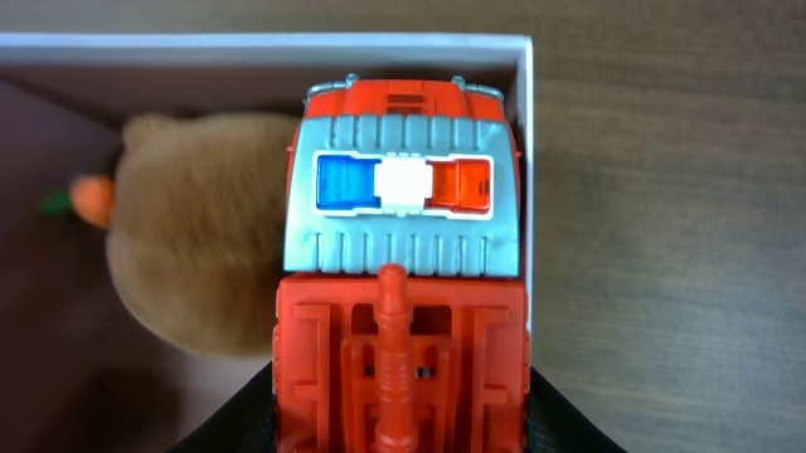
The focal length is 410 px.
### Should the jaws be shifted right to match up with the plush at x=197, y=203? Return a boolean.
False

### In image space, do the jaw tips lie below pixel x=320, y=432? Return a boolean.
False.

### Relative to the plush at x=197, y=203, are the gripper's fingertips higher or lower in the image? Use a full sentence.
In the image, the gripper's fingertips appear lower than the plush at x=197, y=203.

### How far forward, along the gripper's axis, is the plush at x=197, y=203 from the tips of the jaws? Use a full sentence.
Looking down the gripper's axis, the fingertips are behind the plush at x=197, y=203 by 2.0 in.

